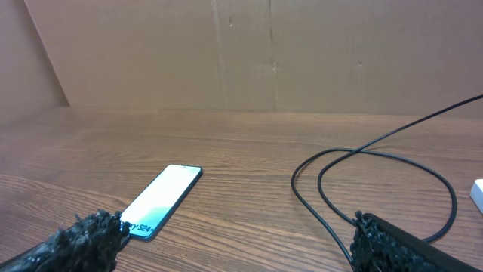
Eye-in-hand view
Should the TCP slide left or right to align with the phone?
left
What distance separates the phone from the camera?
14.0 inches
